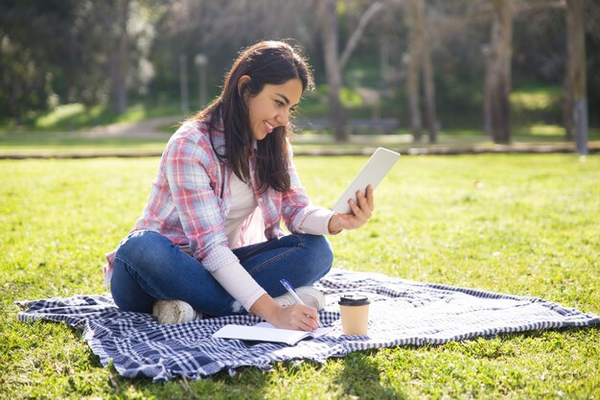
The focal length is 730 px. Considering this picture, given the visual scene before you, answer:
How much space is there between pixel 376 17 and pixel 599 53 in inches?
472

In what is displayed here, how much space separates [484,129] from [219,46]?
15825 millimetres

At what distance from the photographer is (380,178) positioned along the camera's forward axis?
352 cm

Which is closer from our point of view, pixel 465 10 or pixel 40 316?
pixel 40 316

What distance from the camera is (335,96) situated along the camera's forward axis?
73.0 ft

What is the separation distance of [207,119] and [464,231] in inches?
139

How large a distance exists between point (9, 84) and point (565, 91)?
949 inches

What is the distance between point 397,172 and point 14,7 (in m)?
24.7

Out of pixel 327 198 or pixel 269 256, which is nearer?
pixel 269 256

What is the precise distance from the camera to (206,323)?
11.8ft

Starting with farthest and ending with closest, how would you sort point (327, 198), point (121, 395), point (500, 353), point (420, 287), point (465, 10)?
point (465, 10) → point (327, 198) → point (420, 287) → point (500, 353) → point (121, 395)

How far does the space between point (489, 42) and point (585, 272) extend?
35.9 metres

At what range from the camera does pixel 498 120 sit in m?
18.8

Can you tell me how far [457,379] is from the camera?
9.48ft

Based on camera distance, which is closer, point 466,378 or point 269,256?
point 466,378

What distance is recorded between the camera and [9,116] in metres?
34.8

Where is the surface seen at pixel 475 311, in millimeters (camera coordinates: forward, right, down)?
(3818, 926, 585)

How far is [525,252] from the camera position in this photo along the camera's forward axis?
5.55 meters

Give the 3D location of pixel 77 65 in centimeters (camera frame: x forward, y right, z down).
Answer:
(3350, -1029, -620)

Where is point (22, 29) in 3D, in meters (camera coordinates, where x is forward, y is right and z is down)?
(31.48, -12.04, -7.40)

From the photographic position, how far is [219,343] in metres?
3.28

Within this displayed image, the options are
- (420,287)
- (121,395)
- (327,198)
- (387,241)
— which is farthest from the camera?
(327,198)

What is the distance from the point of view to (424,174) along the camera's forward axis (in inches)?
460
